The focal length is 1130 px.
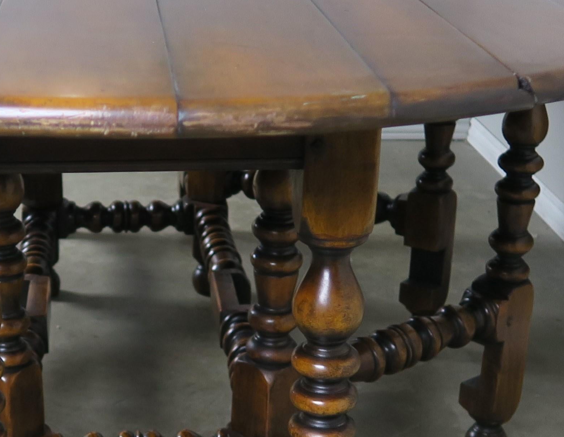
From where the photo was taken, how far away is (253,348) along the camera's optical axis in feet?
4.72

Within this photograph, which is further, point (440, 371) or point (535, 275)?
point (535, 275)

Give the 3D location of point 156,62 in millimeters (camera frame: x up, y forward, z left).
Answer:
(111, 815, 90)

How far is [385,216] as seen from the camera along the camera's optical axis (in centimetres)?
213

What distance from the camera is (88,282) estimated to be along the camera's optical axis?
232cm

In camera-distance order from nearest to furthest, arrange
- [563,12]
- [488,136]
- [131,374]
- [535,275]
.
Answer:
[563,12] < [131,374] < [535,275] < [488,136]

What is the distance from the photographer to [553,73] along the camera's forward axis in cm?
86

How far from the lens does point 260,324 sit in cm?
143

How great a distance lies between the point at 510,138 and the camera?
1.61m

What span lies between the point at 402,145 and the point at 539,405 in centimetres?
156

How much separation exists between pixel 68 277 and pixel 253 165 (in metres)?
1.31

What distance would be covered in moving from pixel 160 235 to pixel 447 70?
1.81 metres

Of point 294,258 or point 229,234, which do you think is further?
point 229,234

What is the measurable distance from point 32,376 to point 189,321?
2.65 ft

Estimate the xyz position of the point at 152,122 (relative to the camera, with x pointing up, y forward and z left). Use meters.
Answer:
(0.06, 0.74, 0.08)

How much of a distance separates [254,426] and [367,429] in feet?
1.50

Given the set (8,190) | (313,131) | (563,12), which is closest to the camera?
(313,131)

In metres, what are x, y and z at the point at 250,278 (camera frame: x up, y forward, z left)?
(-0.13, 2.37, 0.07)

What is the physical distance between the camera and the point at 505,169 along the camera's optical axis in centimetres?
164

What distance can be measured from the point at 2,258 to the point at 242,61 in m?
0.69

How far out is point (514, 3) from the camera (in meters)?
1.04

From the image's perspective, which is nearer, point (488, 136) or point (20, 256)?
point (20, 256)

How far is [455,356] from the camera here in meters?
2.10
